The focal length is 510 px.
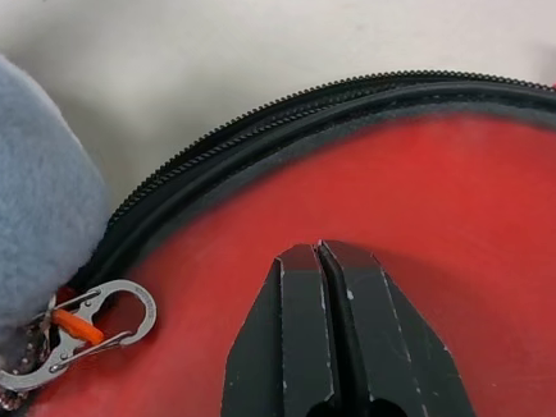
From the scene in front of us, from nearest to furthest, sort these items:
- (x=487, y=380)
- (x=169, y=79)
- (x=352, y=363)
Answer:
(x=352, y=363), (x=487, y=380), (x=169, y=79)

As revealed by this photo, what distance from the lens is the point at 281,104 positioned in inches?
5.03

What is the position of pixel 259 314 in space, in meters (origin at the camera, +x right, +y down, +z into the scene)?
(-0.003, 0.016, 0.075)

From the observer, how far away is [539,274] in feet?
0.34

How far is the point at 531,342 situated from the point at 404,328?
40 mm

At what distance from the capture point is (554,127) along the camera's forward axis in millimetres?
117

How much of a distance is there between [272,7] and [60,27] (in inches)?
3.14

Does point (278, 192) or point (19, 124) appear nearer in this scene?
point (19, 124)

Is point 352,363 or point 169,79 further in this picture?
point 169,79

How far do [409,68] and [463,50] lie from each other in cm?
1.7

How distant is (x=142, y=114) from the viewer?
0.16 m

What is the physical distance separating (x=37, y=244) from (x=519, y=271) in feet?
0.30

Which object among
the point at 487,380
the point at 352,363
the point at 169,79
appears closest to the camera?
the point at 352,363

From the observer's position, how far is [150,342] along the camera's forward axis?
0.10 metres

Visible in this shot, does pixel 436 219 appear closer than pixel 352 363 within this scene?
No

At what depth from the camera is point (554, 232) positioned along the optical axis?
106 millimetres

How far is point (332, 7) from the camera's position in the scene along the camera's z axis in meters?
0.17

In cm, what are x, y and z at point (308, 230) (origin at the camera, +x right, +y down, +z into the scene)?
(0.6, 0.5, 11.0)

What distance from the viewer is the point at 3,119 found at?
78 millimetres

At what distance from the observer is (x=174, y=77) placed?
16.4 centimetres

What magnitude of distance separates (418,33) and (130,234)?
10.8 centimetres

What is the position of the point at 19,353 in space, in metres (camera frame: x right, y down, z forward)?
(-0.046, 0.026, 0.088)

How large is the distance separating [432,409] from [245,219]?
61mm
